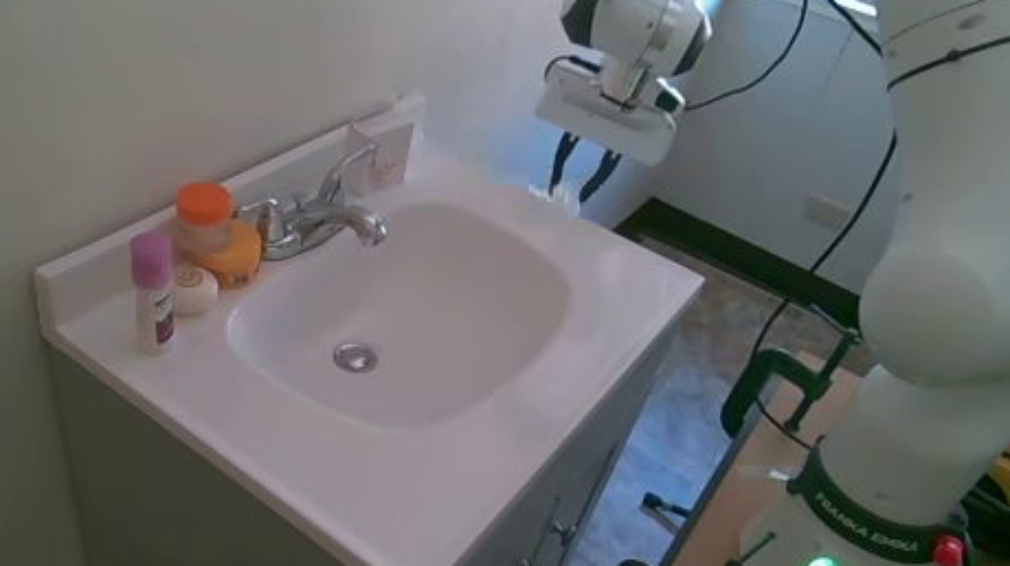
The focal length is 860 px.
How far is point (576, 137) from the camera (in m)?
1.220
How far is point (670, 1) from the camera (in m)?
1.017
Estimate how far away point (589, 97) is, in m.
1.185
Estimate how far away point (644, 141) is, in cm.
120.1
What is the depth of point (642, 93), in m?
1.147
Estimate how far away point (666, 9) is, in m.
1.012
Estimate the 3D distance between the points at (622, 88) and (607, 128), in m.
0.067
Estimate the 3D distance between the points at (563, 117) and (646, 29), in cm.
20.2
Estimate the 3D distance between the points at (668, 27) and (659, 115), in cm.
17.2
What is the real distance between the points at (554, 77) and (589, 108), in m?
0.066
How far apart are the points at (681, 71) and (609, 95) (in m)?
0.133
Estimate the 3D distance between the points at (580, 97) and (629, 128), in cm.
8.1
